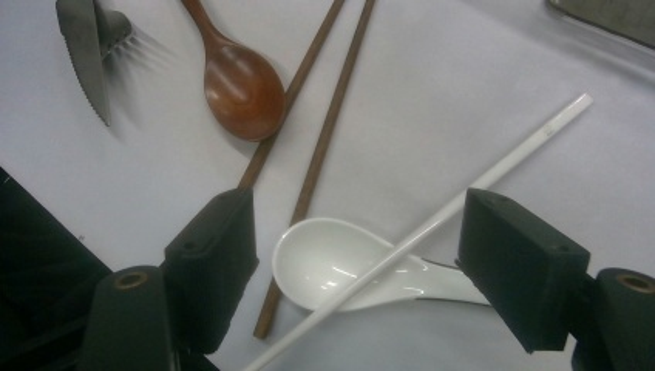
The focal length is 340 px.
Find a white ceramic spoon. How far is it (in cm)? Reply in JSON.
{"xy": [328, 251], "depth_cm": 15.9}
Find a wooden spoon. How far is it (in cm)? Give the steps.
Position in the image: (244, 91)
Edge pixels: (206, 74), (265, 59)
Span in the image = √((265 - 206)² + (74 - 59)²) = 61 px
Actual span ≈ 3.3 cm
Distance from the camera = focal length · actual span / span in the image = 340 · 3.3 / 61 = 18.4 cm
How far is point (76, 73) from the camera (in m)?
0.189
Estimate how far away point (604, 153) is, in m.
0.169
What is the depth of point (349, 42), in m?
0.196
